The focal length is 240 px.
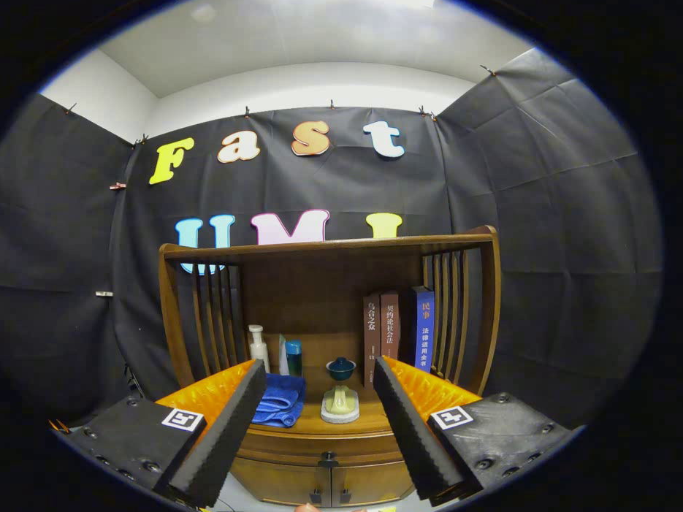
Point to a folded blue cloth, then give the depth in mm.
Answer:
[280, 402], 353 mm

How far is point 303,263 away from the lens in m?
0.668

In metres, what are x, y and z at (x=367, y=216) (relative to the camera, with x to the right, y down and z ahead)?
(0.118, -0.206, 1.073)

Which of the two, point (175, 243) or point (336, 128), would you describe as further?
point (336, 128)

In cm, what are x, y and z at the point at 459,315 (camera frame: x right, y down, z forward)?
(25.0, 14.0, 44.6)

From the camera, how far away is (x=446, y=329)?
0.499m

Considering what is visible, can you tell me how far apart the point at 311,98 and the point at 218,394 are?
5.215 feet

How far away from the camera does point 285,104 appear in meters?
1.119

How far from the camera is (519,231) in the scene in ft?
2.472

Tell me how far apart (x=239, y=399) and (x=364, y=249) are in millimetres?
300

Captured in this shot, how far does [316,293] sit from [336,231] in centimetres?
47.2

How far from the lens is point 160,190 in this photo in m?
0.959

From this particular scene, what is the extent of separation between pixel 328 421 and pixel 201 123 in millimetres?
1663

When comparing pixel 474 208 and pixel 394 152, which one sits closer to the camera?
pixel 474 208

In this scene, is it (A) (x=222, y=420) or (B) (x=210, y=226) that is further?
(B) (x=210, y=226)

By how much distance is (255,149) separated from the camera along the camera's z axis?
1.046 meters

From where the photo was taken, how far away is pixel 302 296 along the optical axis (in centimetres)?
65.7

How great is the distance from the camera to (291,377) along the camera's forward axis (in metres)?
0.455
